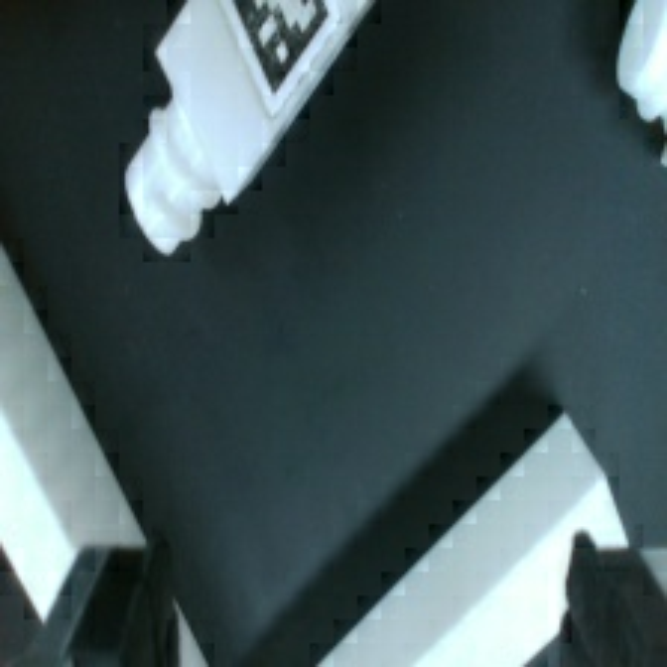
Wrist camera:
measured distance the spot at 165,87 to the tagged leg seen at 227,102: 4 centimetres
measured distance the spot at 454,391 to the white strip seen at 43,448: 14 centimetres
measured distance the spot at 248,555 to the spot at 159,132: 10 centimetres
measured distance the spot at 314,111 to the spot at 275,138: 3 centimetres
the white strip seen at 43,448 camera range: 16 centimetres
